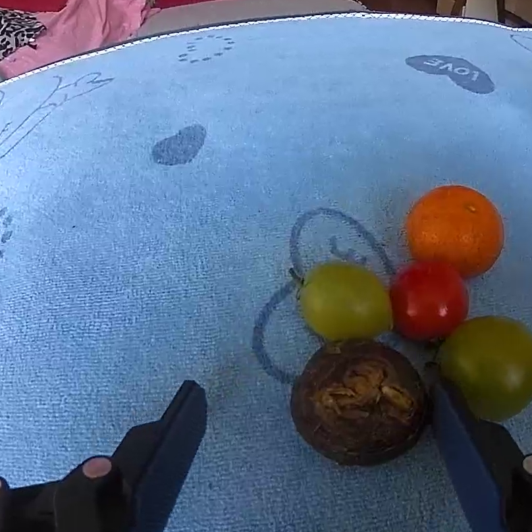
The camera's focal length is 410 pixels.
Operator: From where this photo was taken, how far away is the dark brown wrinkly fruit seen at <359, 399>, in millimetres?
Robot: 106 mm
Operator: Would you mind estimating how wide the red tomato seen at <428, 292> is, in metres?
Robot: 0.027 m
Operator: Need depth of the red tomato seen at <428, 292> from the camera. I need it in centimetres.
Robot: 13.0 cm
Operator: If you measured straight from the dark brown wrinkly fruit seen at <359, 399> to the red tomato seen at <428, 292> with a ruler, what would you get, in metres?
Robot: 0.045 m
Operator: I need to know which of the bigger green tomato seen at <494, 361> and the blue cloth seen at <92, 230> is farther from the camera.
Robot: The blue cloth
